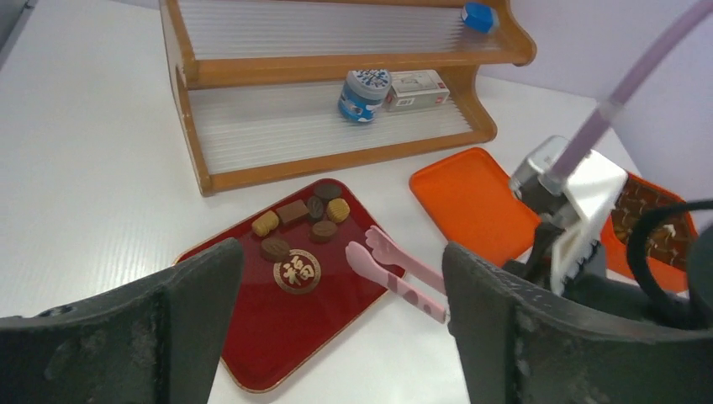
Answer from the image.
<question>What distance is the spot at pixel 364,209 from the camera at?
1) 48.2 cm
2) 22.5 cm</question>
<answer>1</answer>
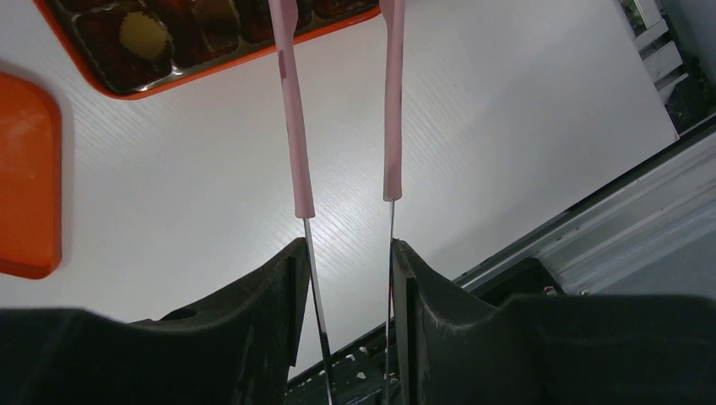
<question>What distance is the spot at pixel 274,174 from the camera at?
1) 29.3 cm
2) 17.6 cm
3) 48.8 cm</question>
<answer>1</answer>
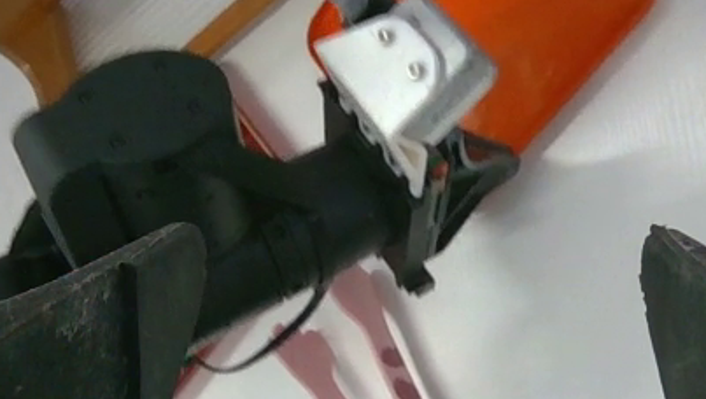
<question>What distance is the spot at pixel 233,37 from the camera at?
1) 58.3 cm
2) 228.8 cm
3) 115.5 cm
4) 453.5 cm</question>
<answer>1</answer>
